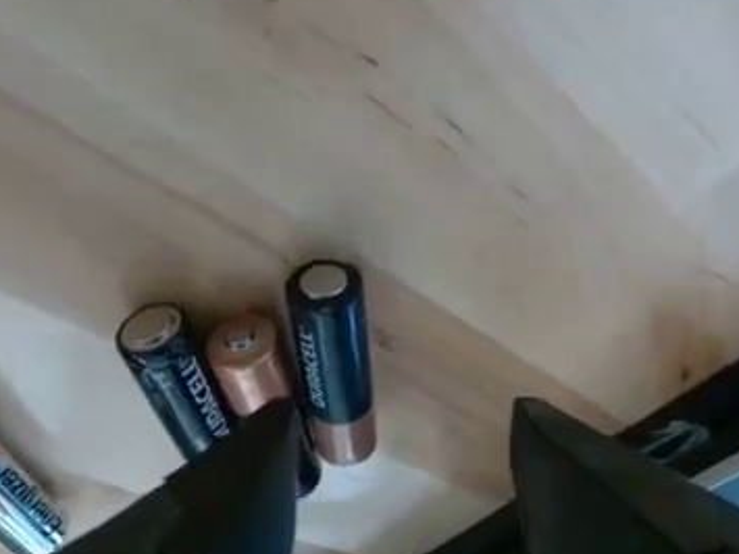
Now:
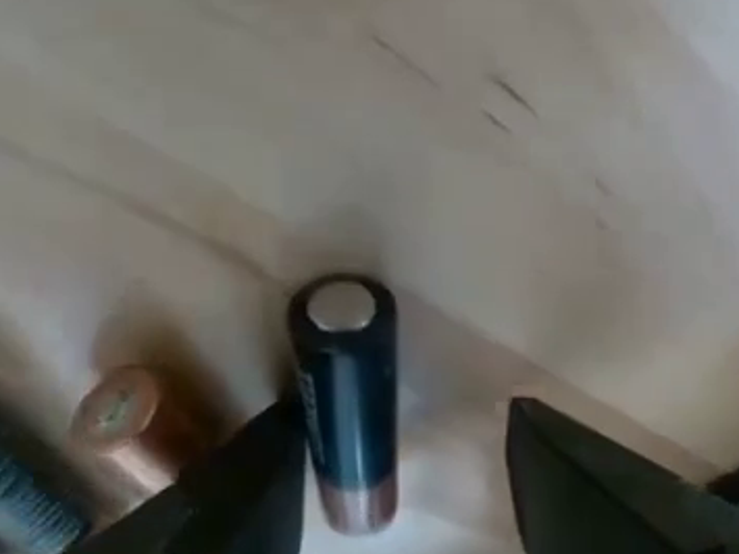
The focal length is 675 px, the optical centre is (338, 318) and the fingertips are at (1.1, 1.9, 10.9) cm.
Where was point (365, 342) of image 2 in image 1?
[341, 308]
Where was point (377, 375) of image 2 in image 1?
[353, 334]
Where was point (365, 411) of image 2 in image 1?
[345, 362]
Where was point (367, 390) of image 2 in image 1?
[346, 346]
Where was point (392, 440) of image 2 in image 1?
[370, 380]
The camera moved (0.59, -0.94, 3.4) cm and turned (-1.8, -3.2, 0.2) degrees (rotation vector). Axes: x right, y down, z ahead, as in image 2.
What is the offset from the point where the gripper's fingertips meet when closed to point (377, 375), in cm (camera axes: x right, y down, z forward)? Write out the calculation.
Same point in image 1: (353, 334)
Lens distortion: small
Corrected for the turn = (353, 334) rotated by (1.8, 3.2, -0.2) degrees = (391, 313)
Shift in y = 313 − 375 = -62 px
Pixels from centre = 313 − 318 = -5 px
Depth = (focal length × move down − pixels from centre × move ahead) / shift = (675 × (-0.94) − (-5) × 3.4) / (-62) = (-634.5 − (-17)) / (-62) = -617.5 / (-62) = 10.0 cm
Right of the camera = (x − centre x) × depth / focal length = (377 − 338) × 10.0 / 675 = 0.6 cm
Down from the camera = (y − centre y) × depth / focal length = (375 − 318) × 10.0 / 675 = 0.8 cm
Offset = (right, down, depth) − fingertips = (0.6, 0.8, 10.0) − (1.1, 1.9, 10.9) = (-0.5, -1.1, -0.9) cm
Is that point where the fingertips would close? maybe
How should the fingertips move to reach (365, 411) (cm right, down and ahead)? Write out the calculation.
Same point in image 1: (345, 362)
Lens distortion: small
Corrected for the turn = (345, 362) rotated by (1.8, 3.2, -0.2) degrees = (383, 341)
Shift in y = 341 − 411 = -70 px
Pixels from centre = 341 − 318 = 23 px
Depth = (focal length × move down − pixels from centre × move ahead) / shift = (675 × (-0.94) − 23 × 3.4) / (-70) = (-634.5 − 78.2) / (-70) = -712.7 / (-70) = 10.2 cm
Right of the camera = (x − centre x) × depth / focal length = (365 − 338) × 10.2 / 675 = 0.4 cm
Down from the camera = (y − centre y) × depth / focal length = (411 − 318) × 10.2 / 675 = 1.4 cm
Offset = (right, down, depth) − fingertips = (0.4, 1.4, 10.2) − (1.1, 1.9, 10.9) = (-0.7, -0.5, -0.7) cm
Is that point where the fingertips would close? yes
